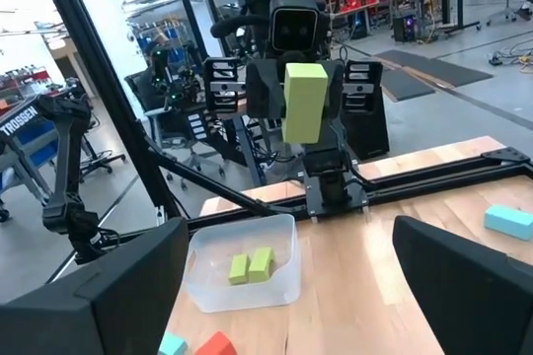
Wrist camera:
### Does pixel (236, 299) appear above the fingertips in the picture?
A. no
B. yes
A

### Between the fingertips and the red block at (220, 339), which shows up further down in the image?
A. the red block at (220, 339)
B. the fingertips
A

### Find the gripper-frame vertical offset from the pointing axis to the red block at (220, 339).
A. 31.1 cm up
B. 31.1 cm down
B

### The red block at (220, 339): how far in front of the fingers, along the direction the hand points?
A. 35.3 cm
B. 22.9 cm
B

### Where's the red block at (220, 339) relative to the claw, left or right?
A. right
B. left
B

